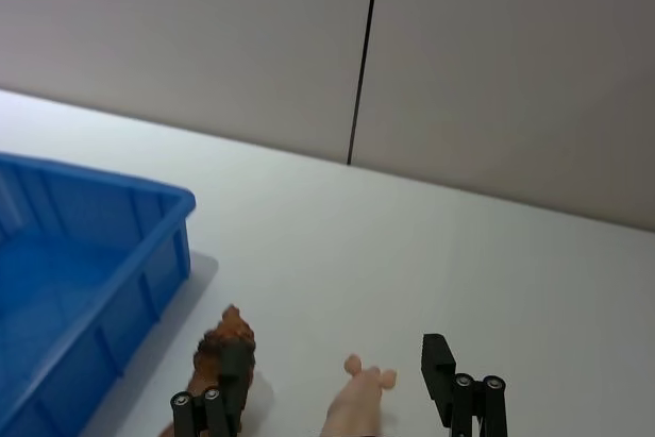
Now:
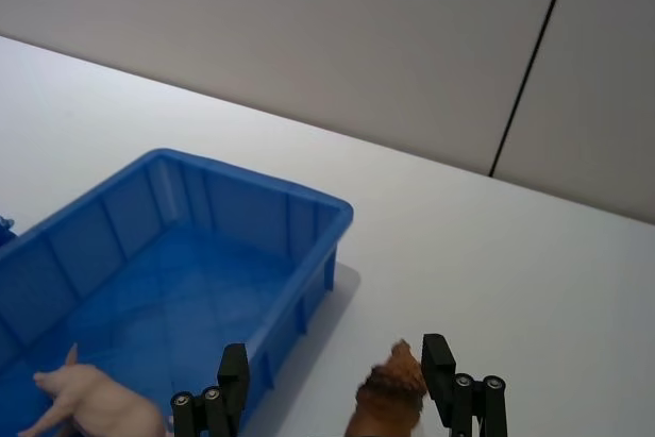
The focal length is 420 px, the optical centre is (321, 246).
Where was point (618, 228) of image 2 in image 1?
[451, 200]
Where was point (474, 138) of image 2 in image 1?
[326, 131]
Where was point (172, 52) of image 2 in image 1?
[17, 59]
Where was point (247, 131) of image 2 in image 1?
[106, 137]
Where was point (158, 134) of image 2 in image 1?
[5, 145]
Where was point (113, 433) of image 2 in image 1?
out of view
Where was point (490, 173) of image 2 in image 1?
[348, 161]
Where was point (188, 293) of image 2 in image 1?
[34, 298]
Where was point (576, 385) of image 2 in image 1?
[409, 332]
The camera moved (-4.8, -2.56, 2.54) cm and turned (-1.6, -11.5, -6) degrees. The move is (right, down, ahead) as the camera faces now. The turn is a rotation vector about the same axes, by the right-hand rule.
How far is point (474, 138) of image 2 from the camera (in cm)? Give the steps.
Same point in image 1: (326, 131)
Lens distortion: small
Without the rotation = (326, 131) rotated by (1.6, 11.5, 6) degrees = (425, 121)
Shift in x = 425 - 474 = -49 px
Pixels from centre = 425 - 321 = 104 px
Depth = (focal length × move right - pixels from centre × move ahead) / shift = (420 × (-4.8) - 104 × 2.54) / (-49) = (-2016 - 264.16) / (-49) = -2280.16 / (-49) = 46.5 cm
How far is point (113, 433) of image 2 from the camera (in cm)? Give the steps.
Same point in image 1: out of view, so can't triangulate
Estimated depth ≈ 21.0 cm
